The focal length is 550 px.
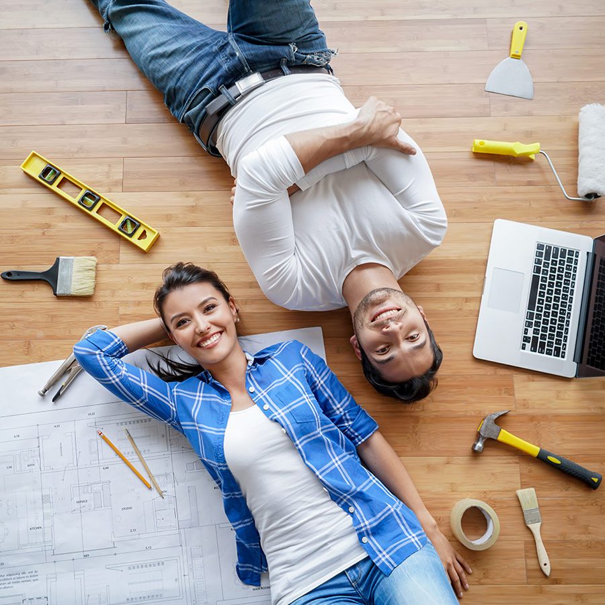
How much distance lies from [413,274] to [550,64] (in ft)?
2.84

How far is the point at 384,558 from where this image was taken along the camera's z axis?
4.79 ft

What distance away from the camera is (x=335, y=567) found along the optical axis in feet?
4.84

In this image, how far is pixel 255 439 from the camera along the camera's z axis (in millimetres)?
1484

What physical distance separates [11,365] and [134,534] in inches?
25.3

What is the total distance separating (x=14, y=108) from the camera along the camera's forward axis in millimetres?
1809

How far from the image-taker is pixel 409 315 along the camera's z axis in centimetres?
141

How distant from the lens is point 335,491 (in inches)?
59.0

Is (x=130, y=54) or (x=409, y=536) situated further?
(x=130, y=54)

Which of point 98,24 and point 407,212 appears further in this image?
point 98,24

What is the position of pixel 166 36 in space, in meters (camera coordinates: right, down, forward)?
(-0.41, -0.81, 1.65)

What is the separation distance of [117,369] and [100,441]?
0.29 meters

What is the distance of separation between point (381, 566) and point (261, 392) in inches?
22.1

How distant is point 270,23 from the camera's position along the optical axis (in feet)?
5.02

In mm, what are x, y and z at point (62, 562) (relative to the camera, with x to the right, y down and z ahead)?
(-706, 767, 1605)

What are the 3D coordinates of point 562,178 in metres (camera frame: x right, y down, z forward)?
(0.86, -0.41, 1.81)

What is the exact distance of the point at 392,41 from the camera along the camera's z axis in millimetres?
1840

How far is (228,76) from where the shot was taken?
1.57 metres

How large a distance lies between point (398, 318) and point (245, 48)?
882 millimetres

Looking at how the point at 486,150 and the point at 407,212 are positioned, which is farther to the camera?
the point at 486,150

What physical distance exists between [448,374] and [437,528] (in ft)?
1.50
